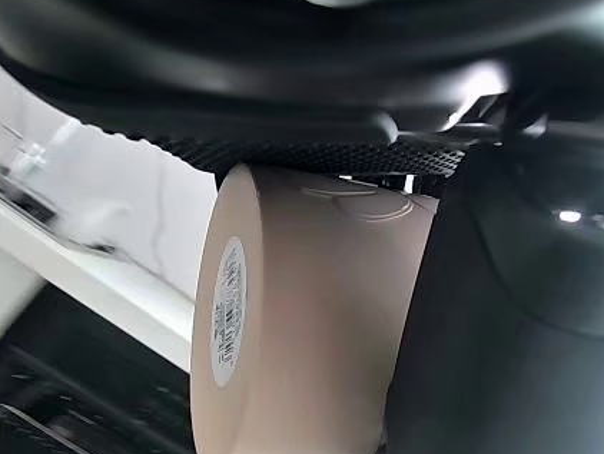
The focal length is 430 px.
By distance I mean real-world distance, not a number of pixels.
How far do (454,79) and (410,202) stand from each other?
49 millimetres

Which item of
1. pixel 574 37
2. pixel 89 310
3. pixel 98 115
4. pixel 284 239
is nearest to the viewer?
pixel 574 37

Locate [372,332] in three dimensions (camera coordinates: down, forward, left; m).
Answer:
(0.021, 0.082, -0.014)

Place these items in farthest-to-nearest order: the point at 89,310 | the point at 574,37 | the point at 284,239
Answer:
the point at 89,310 → the point at 284,239 → the point at 574,37

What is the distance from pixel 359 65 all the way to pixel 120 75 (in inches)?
1.18

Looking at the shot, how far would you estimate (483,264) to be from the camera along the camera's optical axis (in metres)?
0.058

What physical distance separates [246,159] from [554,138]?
64mm

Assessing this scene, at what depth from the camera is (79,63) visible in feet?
0.191

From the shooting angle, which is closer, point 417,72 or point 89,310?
point 417,72

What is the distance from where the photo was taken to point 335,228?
0.089 m

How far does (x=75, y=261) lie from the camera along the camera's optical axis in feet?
2.175

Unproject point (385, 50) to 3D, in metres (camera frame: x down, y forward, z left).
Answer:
(-0.019, 0.049, -0.009)

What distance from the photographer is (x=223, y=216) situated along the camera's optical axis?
0.108 meters

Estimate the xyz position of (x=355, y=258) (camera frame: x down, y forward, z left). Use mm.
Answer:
(6, 86, -11)

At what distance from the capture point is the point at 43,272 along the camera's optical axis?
0.660m

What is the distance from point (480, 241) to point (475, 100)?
1.9 centimetres

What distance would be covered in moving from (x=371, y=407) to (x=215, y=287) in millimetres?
49

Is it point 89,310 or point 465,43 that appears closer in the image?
point 465,43

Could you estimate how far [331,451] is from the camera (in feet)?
0.265

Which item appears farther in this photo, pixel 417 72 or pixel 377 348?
pixel 377 348

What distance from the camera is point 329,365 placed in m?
0.080

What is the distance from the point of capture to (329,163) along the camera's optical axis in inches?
3.82

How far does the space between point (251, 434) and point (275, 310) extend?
2.4 cm
